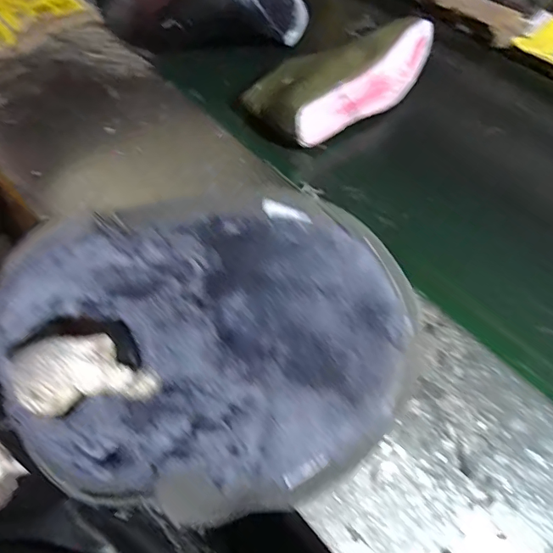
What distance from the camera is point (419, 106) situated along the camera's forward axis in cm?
63.2

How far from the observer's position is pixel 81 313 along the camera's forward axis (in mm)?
303

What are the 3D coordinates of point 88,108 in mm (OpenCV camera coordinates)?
(-218, -194, 545)

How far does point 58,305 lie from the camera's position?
288 mm

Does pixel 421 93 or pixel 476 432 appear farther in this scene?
pixel 421 93

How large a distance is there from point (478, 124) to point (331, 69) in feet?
0.70

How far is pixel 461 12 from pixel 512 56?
122mm

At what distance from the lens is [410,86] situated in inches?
25.04

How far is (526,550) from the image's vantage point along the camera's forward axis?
34.2cm

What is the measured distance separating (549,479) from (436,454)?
87mm

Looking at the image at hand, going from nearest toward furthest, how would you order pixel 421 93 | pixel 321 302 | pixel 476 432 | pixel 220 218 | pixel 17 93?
pixel 220 218 → pixel 321 302 → pixel 476 432 → pixel 17 93 → pixel 421 93

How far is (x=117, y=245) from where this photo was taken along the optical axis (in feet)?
0.86

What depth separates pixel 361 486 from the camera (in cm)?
35.6

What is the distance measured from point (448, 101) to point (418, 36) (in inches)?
3.67

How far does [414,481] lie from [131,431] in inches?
8.41

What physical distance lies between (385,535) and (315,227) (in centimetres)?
22.1

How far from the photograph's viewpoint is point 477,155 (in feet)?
1.99

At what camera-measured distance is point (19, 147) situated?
0.53 metres

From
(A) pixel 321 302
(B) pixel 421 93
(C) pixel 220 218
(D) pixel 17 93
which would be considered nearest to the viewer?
(C) pixel 220 218

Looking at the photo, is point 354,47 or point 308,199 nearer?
point 308,199

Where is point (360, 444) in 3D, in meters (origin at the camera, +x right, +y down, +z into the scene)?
(0.053, 0.106, 0.309)

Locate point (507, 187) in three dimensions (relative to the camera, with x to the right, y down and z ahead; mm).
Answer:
(282, -109, 587)

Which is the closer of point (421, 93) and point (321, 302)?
point (321, 302)
